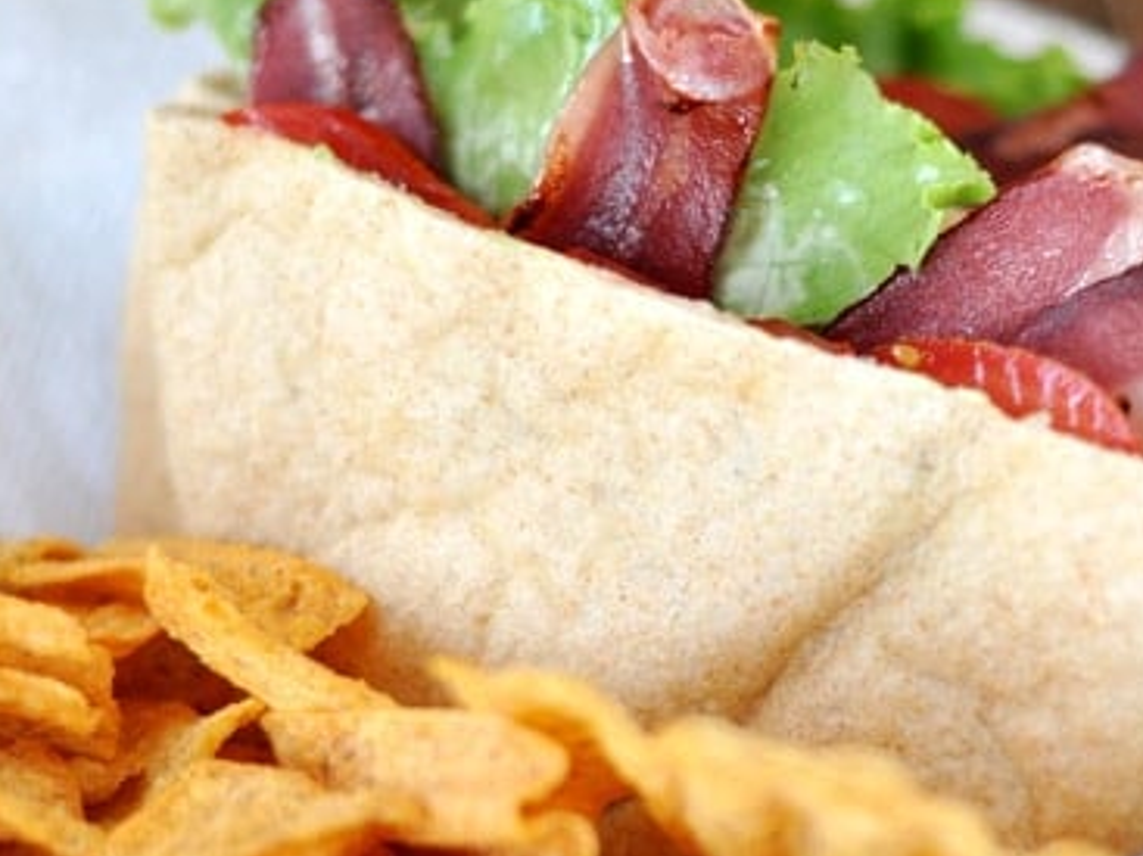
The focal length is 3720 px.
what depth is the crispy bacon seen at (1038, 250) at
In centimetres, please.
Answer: Roughly 43.8 cm.
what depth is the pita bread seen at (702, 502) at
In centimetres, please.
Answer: Roughly 43.2 cm.
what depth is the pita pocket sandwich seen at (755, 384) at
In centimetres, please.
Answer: Roughly 42.4 cm.
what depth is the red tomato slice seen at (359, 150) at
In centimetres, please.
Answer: Roughly 45.7 cm.
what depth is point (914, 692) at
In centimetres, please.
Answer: Roughly 43.2 cm.
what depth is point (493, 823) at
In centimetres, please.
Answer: Roughly 39.5 cm.
